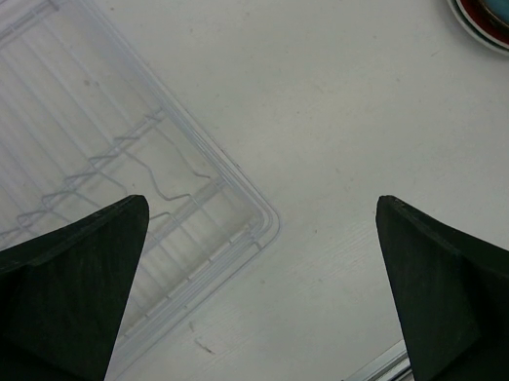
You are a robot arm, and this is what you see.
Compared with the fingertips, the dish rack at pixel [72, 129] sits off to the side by 0.234 m to the left.
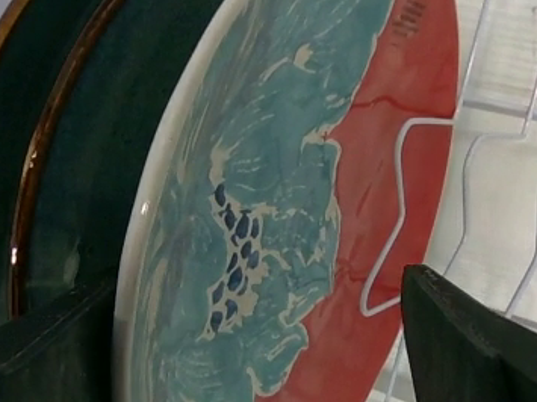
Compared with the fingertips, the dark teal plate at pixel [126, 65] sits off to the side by 0.031 m to the left.
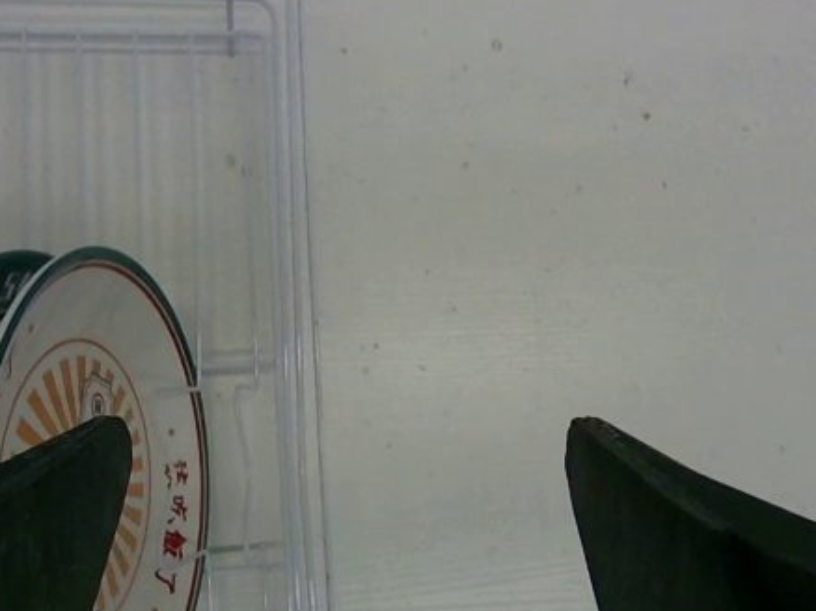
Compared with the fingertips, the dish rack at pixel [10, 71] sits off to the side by 0.202 m to the left.
